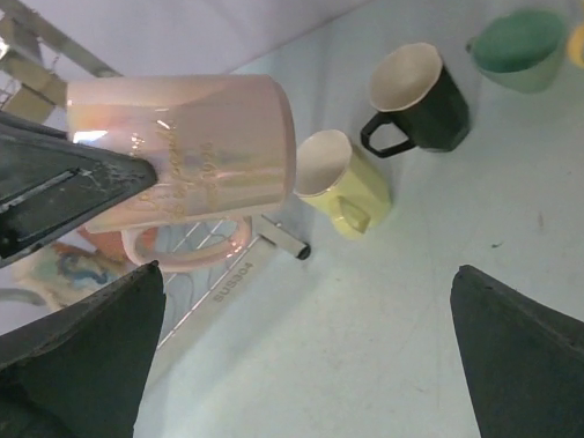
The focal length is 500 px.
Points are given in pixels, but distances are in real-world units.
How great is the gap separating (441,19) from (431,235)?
0.321 metres

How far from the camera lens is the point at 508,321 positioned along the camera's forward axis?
0.105 meters

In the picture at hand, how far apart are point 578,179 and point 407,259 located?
18.7 cm

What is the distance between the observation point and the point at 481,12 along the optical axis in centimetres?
62.7

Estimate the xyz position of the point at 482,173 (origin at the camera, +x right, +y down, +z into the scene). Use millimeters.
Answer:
(206, -49, 529)

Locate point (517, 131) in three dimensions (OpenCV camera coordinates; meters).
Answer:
(0.242, -0.094, 0.525)

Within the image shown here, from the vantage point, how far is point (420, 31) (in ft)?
2.233

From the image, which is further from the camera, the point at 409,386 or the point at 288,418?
the point at 288,418

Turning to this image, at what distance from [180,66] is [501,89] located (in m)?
0.624

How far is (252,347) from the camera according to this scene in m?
0.634

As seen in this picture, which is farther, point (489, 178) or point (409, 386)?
point (489, 178)

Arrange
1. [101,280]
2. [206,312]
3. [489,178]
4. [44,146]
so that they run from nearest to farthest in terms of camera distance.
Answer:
[44,146]
[489,178]
[206,312]
[101,280]

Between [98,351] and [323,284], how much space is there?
0.508m

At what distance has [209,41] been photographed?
89.7 cm

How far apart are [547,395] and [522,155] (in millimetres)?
474

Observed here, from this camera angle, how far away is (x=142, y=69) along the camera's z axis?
98.1 centimetres

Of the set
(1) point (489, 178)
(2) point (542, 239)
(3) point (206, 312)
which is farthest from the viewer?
(3) point (206, 312)

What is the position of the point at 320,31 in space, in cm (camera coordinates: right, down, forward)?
(4.9, -31.1, 82.7)

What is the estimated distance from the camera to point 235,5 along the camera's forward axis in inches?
32.37

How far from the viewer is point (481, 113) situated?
56.2 centimetres

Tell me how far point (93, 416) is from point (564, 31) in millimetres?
531

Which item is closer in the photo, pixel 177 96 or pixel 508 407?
pixel 508 407

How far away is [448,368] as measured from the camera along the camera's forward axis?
1.535 feet
